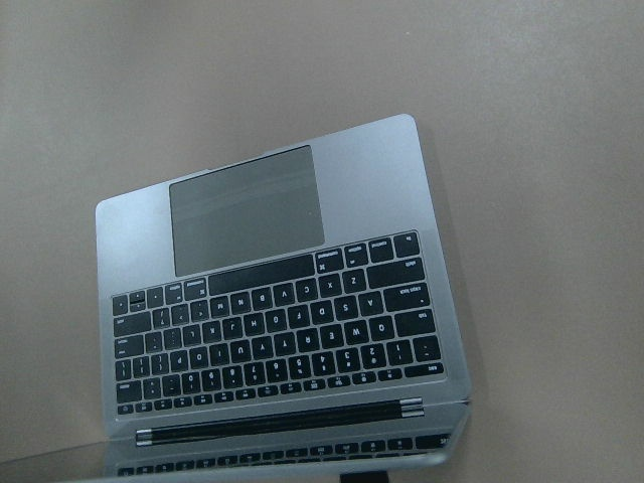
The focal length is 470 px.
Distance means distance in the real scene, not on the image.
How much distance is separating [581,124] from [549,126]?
20 millimetres

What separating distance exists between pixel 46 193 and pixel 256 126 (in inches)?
9.46

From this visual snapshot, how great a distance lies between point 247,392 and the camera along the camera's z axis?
0.36 metres

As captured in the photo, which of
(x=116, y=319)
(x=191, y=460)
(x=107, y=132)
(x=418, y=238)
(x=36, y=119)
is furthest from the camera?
(x=36, y=119)

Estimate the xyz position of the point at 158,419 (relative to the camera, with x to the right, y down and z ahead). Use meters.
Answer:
(-0.135, 0.146, 0.380)

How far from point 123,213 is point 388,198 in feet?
0.81

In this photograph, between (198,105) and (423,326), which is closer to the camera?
(423,326)

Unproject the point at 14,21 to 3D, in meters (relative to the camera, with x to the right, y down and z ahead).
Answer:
(-0.363, -0.257, 0.543)

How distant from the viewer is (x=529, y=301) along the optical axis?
315 mm

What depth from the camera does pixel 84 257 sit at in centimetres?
44.6

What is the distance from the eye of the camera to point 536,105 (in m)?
0.34

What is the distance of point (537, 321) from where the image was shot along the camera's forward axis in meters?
0.31

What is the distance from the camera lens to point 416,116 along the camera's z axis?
363 millimetres

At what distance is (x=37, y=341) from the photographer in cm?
44.7

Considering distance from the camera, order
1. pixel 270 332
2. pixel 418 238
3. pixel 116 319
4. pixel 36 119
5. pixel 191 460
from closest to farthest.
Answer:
pixel 191 460
pixel 418 238
pixel 270 332
pixel 116 319
pixel 36 119

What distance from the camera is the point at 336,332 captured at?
0.34 m

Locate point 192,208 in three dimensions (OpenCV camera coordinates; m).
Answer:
(-0.114, -0.027, 0.405)

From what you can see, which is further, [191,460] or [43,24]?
[43,24]

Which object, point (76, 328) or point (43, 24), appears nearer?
point (76, 328)

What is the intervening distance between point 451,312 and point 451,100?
0.16 metres

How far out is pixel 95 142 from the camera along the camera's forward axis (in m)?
0.47

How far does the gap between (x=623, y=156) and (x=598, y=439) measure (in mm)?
184

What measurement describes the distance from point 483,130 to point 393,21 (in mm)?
122
